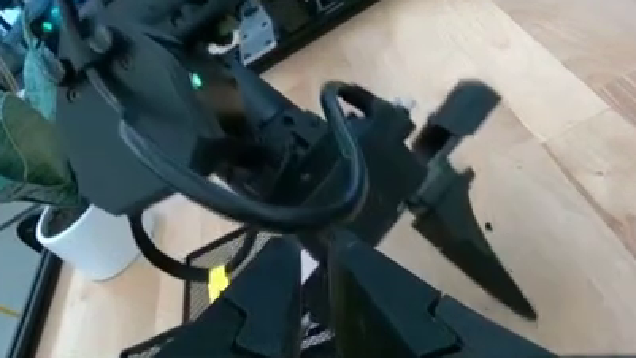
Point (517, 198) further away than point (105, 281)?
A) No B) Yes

A

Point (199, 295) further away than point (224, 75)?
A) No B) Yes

B

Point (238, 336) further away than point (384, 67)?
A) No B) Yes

A

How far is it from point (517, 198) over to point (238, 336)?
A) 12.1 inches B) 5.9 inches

A

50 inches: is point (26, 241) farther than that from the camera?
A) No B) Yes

A

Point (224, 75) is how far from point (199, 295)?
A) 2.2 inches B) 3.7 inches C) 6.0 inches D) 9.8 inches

D

